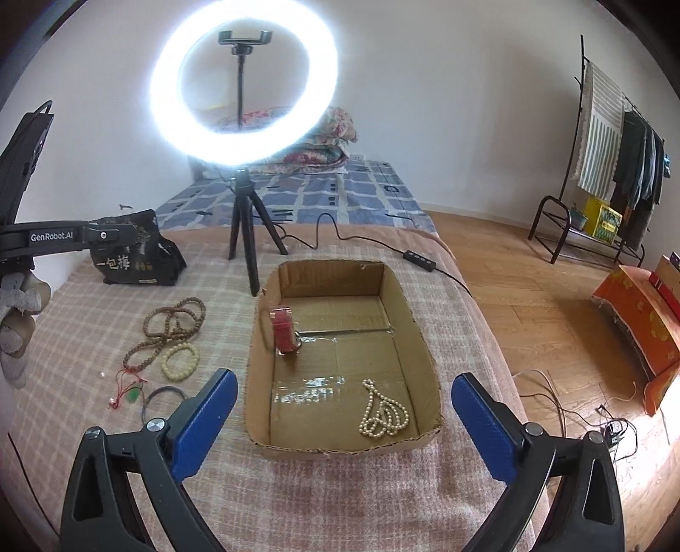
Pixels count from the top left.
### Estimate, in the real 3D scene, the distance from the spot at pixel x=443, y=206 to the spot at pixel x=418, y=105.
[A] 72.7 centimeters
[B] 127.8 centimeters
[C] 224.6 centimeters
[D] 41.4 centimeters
[A]

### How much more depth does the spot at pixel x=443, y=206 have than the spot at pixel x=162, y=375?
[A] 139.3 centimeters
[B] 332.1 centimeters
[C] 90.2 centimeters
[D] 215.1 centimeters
[A]

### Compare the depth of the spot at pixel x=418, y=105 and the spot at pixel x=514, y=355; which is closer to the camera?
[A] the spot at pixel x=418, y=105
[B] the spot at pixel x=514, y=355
[B]

